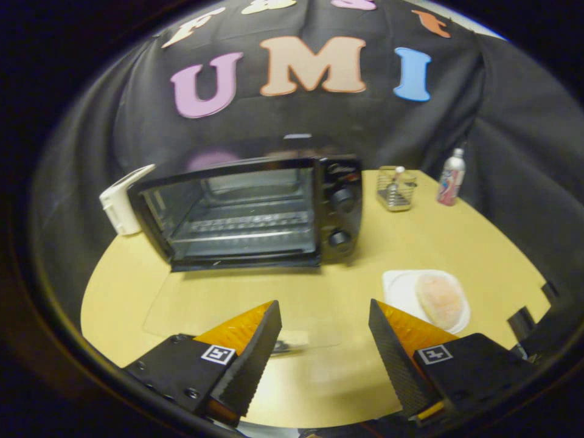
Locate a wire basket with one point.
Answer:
(397, 188)

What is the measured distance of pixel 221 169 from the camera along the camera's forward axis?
21.7 cm

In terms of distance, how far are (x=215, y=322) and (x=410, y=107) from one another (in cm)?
90.2

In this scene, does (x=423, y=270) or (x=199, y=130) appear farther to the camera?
(x=199, y=130)

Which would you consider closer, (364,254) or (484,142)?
(364,254)

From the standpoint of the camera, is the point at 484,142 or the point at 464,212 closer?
the point at 464,212

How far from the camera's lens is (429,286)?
0.743ft

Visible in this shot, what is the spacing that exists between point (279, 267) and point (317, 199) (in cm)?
14.9

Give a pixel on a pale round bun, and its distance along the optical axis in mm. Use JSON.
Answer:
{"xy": [440, 299], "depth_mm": 199}

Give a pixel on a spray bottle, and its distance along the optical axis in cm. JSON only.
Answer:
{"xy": [451, 178], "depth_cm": 40.6}

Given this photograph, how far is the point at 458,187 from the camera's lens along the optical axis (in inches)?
16.03

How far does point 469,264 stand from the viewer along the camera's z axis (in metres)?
0.259

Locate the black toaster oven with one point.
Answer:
[254, 213]

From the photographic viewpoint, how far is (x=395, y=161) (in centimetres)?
69.4

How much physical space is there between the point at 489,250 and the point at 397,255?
25.1 centimetres

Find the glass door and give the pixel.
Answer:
(212, 298)

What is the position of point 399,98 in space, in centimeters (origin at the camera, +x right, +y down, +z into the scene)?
(36.1, -52.4, 52.2)

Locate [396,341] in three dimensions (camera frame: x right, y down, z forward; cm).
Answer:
(4.8, 7.0, 7.1)

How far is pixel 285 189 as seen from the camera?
0.457 meters

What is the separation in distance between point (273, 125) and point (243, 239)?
1.668 ft

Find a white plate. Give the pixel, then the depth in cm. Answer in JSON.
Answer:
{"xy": [399, 287], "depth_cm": 24.6}

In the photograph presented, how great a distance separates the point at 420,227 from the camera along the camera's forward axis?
379mm

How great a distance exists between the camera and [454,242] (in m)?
0.319
